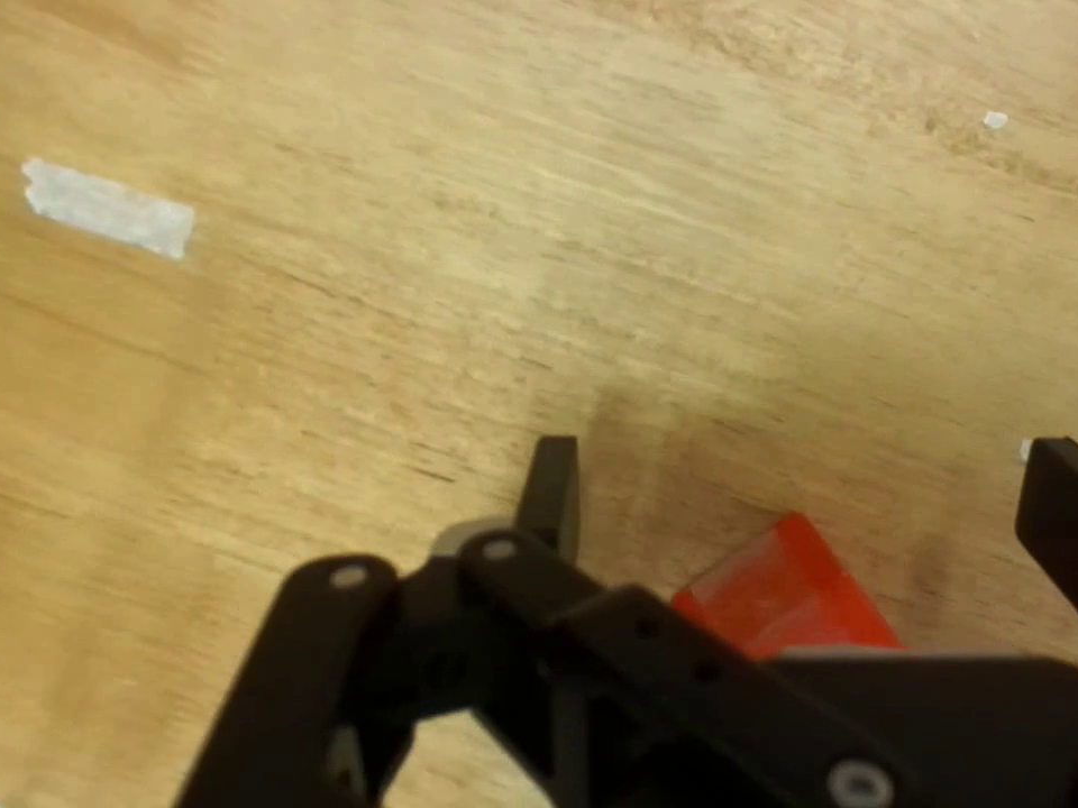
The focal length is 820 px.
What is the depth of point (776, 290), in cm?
19.2
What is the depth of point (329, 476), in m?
0.20
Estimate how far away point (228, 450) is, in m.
0.20
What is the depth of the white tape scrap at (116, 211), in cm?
18.9
